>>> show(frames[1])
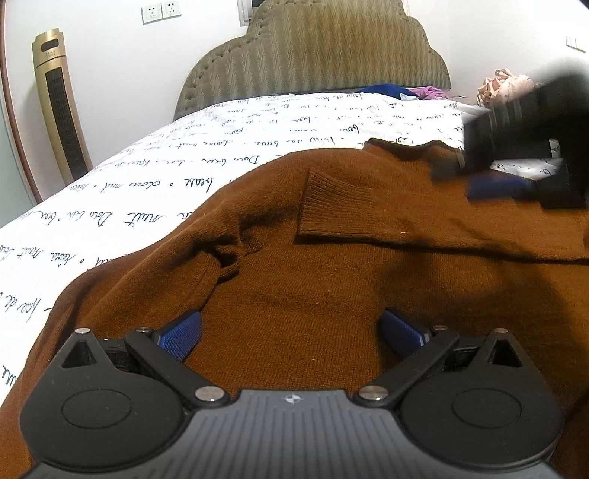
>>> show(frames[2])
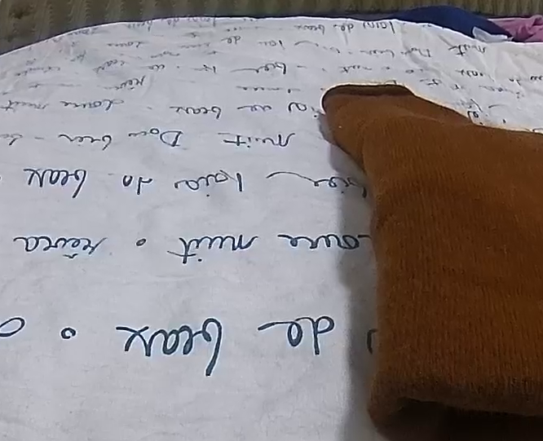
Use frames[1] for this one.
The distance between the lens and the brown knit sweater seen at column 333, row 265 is 7.0 inches.
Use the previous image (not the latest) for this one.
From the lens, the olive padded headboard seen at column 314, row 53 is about 47.1 inches away.
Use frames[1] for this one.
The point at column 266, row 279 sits 6.8 inches from the camera.
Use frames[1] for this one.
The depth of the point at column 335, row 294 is 6.2 inches.
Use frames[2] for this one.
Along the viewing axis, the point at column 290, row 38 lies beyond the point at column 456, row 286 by 19.9 inches.
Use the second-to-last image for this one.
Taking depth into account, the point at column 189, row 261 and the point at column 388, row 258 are 5.1 inches apart.
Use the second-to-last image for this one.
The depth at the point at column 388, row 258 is 7.1 inches.
